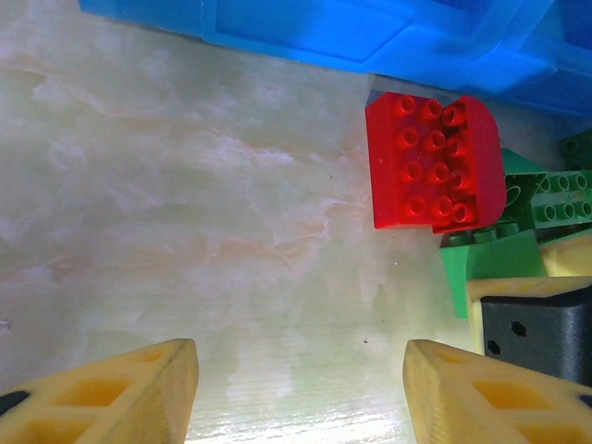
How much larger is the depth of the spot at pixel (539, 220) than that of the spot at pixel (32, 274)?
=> My estimate is 7.0 centimeters.
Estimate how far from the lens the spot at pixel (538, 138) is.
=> 23.6 centimeters, roughly.
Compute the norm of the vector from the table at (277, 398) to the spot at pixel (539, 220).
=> 16.5 centimeters or so.
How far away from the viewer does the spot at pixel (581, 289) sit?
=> About 11.7 centimeters from the camera.
